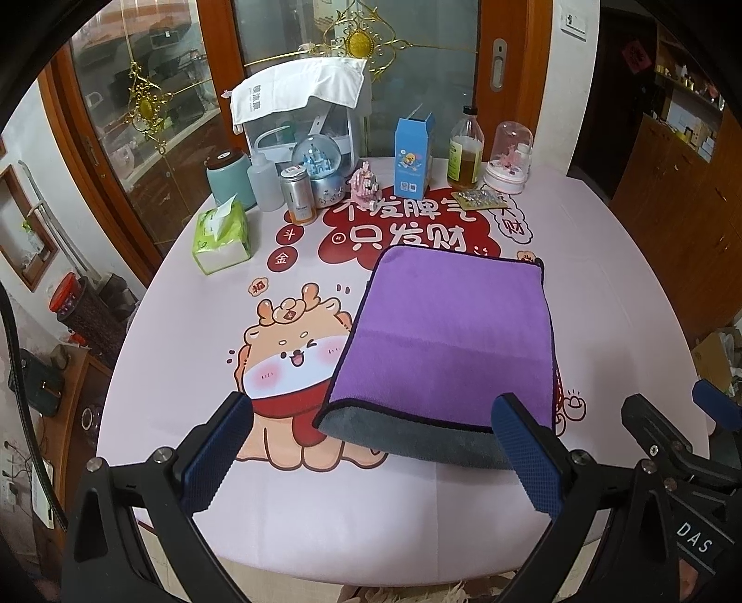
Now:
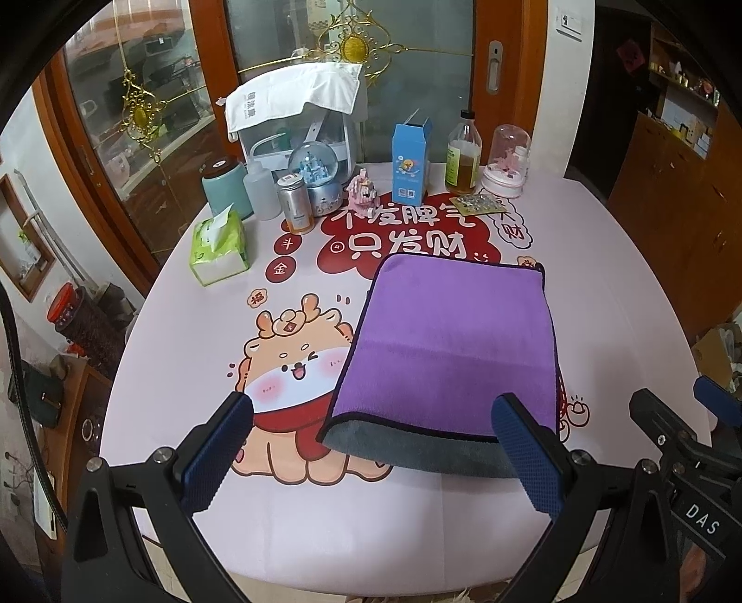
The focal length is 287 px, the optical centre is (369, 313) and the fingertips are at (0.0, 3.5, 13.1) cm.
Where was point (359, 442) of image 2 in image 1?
[355, 429]
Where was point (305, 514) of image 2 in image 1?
[299, 501]
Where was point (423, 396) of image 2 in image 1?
[419, 386]
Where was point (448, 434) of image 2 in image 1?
[443, 423]
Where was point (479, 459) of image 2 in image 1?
[474, 450]
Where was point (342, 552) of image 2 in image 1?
[337, 541]
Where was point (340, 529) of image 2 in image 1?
[335, 518]
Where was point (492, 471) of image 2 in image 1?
[488, 462]
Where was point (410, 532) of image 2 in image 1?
[405, 523]
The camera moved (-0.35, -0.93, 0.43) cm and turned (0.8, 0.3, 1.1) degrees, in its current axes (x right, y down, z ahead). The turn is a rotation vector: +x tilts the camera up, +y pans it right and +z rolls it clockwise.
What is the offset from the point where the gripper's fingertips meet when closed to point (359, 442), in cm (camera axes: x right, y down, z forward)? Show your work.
In image 1: (355, 429)
Lens distortion: small
Corrected for the turn = (355, 429) rotated by (-0.8, -0.3, -1.1) degrees = (356, 434)
Disparity in y = 434 - 442 = -8 px, too small to triangulate
Depth ≈ 28.5 cm
Right of the camera ≈ -1.0 cm
Down from the camera ≈ 13.8 cm
Offset = (right, down, depth) - fingertips = (-1.0, 13.8, 28.5) - (0.0, 3.5, 13.1) = (-1.0, 10.3, 15.4) cm
Would closing now pinch that exact spot? no
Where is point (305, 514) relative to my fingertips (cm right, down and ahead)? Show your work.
In image 1: (299, 501)
Lens distortion: too large to triangulate
Depth ≈ 25.6 cm
Right of the camera ≈ -7.1 cm
Down from the camera ≈ 22.4 cm
Offset = (right, down, depth) - fingertips = (-7.1, 22.4, 25.6) - (0.0, 3.5, 13.1) = (-7.1, 18.9, 12.5) cm
Would closing now pinch that exact spot? no
